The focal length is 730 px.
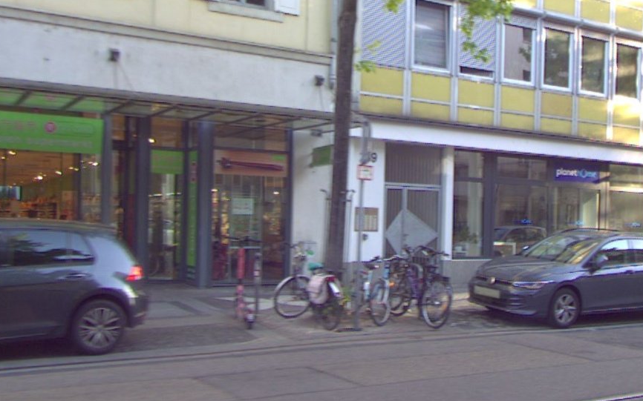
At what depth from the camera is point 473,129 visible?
54.9ft

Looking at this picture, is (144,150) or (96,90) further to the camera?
(144,150)

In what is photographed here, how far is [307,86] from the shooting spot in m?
15.0

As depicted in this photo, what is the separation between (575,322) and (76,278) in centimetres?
742

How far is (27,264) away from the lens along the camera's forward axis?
7960 millimetres

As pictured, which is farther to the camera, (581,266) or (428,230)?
(428,230)

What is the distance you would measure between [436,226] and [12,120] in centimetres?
910

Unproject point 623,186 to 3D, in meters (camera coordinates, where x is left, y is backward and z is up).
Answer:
(-9.70, -23.21, 0.43)

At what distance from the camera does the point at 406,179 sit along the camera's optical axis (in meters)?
17.9

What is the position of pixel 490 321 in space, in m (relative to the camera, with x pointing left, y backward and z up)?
(-2.58, -11.04, -1.78)

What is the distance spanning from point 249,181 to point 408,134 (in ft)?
12.5

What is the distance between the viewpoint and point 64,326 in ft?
27.1

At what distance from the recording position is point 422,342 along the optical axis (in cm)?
894

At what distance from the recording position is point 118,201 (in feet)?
49.0

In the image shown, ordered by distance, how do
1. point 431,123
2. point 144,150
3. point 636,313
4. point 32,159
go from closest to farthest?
point 636,313, point 144,150, point 431,123, point 32,159

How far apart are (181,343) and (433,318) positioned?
4.01m

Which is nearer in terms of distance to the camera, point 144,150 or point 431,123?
point 144,150

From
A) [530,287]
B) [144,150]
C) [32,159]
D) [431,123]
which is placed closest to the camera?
[530,287]

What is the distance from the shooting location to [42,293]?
798 cm

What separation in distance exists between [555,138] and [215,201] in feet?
27.6

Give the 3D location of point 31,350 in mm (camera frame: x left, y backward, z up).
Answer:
(3267, -8314, -1633)

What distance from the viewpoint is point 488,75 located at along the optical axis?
56.6 ft

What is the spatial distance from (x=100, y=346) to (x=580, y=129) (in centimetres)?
1426
